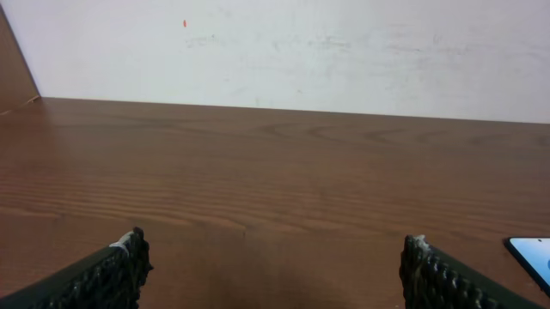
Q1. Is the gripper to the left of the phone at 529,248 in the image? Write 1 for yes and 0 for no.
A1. 1

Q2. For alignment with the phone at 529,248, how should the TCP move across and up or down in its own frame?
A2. right: 27.1 cm; down: 14.9 cm

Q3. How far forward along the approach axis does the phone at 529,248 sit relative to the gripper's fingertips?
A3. ~15.2 cm

